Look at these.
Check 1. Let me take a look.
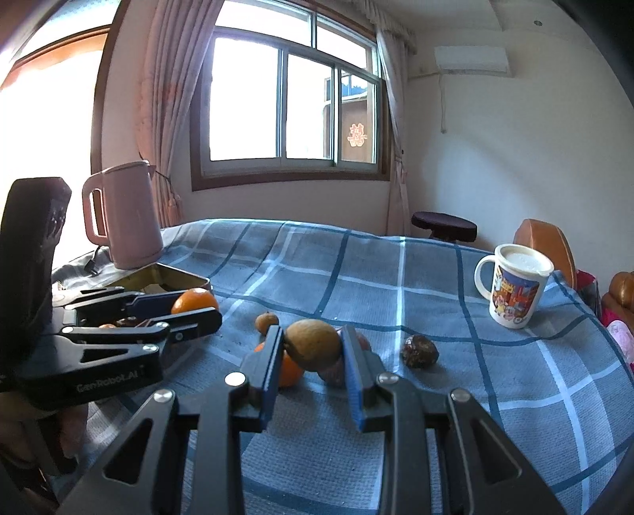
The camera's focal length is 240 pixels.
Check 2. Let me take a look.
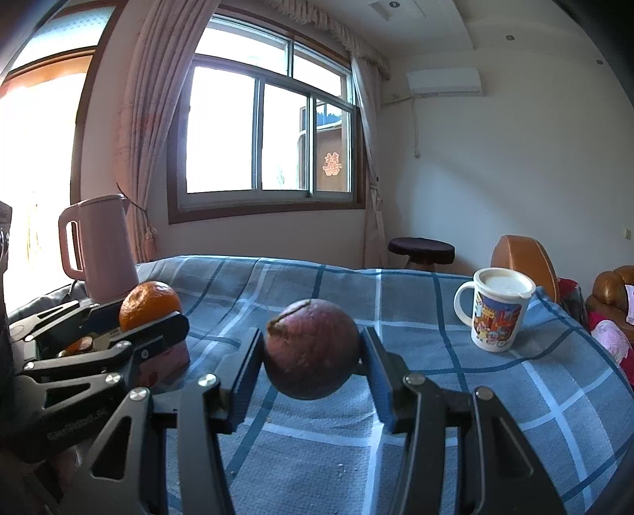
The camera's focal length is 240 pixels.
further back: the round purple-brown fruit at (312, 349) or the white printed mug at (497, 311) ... The white printed mug
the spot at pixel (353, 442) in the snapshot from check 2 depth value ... 0.16 m
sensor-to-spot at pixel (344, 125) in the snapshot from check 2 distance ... 2.11 m
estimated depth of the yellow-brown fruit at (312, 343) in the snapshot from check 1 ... 0.11 m
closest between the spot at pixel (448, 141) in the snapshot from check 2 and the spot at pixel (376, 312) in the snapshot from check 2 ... The spot at pixel (376, 312) in the snapshot from check 2
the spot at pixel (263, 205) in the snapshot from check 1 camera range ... 1.45 m
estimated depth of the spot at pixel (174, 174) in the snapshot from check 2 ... 1.05 m
